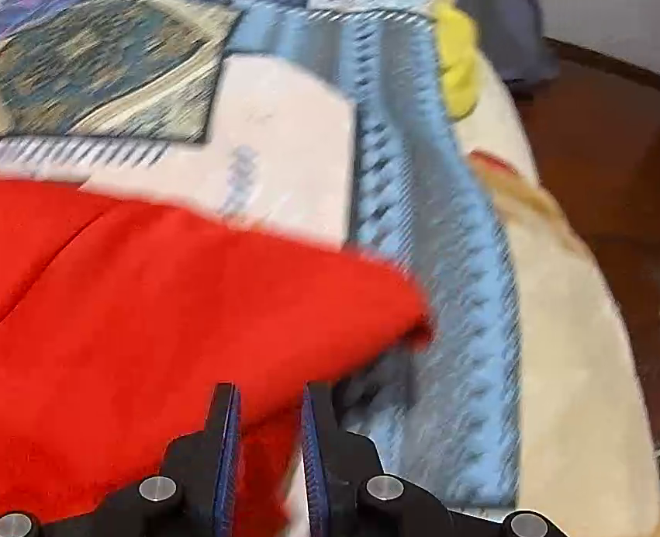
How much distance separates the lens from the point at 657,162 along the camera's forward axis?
136.7cm

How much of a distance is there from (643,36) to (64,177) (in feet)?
6.95

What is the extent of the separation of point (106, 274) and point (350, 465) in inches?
5.70

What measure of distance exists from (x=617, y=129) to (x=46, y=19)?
1.70m

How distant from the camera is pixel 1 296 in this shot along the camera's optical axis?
18.1 cm

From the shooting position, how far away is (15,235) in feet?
0.64

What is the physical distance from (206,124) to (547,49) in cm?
141.7

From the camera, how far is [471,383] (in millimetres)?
206

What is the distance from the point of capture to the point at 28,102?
289 mm

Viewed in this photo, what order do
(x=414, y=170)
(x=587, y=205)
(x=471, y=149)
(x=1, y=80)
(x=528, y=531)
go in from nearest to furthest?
(x=528, y=531)
(x=414, y=170)
(x=1, y=80)
(x=471, y=149)
(x=587, y=205)

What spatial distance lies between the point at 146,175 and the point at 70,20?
0.634 ft

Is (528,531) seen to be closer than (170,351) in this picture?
Yes

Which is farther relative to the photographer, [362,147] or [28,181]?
[362,147]

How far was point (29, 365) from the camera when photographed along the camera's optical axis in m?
0.17

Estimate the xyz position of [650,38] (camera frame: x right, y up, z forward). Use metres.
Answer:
(1.372, 0.939, 1.487)

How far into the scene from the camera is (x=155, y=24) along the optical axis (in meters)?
0.33

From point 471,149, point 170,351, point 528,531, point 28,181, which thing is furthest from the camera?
point 471,149

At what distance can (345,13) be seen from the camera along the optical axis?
41.1 centimetres

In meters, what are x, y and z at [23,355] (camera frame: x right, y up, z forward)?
(-0.128, -0.037, 0.169)

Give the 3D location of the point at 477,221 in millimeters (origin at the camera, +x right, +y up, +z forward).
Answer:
(81, 25, 253)

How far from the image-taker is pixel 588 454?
0.21m

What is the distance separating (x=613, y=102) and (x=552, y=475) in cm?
179.6

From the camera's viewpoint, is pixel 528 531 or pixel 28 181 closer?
pixel 528 531
